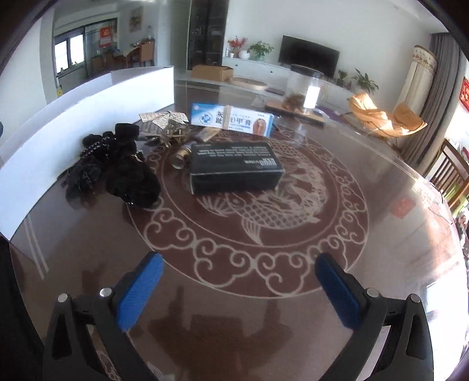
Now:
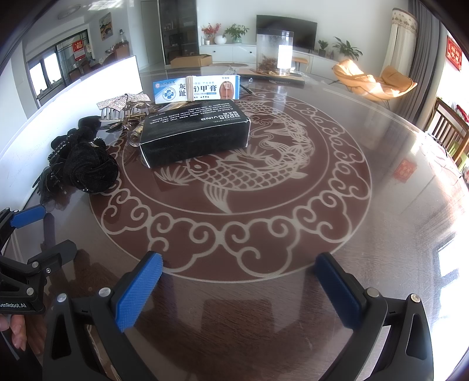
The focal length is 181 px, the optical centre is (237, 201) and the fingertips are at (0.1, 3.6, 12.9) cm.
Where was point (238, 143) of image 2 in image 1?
[270, 186]
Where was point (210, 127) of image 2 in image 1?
[253, 171]
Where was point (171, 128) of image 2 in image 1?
[220, 165]
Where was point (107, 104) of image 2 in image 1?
[150, 118]
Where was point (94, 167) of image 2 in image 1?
[141, 184]
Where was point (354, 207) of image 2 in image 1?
[352, 250]
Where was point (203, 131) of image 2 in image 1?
[247, 174]
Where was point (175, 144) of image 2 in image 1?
[221, 180]
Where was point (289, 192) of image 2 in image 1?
[305, 234]
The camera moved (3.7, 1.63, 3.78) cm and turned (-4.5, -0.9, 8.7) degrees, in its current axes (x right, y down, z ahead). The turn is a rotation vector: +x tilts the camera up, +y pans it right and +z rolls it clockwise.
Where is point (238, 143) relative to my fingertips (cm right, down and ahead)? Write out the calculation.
In image 1: (270, 186)
Lens distortion: small
With the camera's turn undone = (270, 186) rotated by (4.5, 0.9, -8.7) degrees = (270, 166)
Parallax in x = 270 - 238 = 32 px
Pixels from centre = 270 - 237 = 33 px
Depth = (focal length * move right - pixels from centre * move ahead) / parallax = (181 * 3.7 - 33 * 3.78) / 32 = (669.7 - 124.74) / 32 = 544.96 / 32 = 17.0 cm
Right of the camera: about 0.1 cm
Down from the camera: about -5.6 cm
Offset = (right, down, depth) - fingertips = (0.1, -5.6, 17.0) - (0.1, 3.6, 12.9) = (0.0, -9.2, 4.1) cm
Is that point where the fingertips would close? no
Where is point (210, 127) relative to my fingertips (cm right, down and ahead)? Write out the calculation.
In image 1: (253, 171)
Lens distortion: small
With the camera's turn undone = (253, 171) rotated by (4.5, 0.9, -8.7) degrees = (250, 154)
Parallax in x = 250 - 210 = 40 px
Pixels from centre = 250 - 237 = 13 px
Depth = (focal length * move right - pixels from centre * move ahead) / parallax = (181 * 3.7 - 13 * 3.78) / 40 = (669.7 - 49.14) / 40 = 620.56 / 40 = 15.5 cm
Right of the camera: about -2.5 cm
Down from the camera: about -6.8 cm
Offset = (right, down, depth) - fingertips = (-2.5, -6.8, 15.5) - (0.1, 3.6, 12.9) = (-2.6, -10.4, 2.6) cm
Is that point where the fingertips would close? no
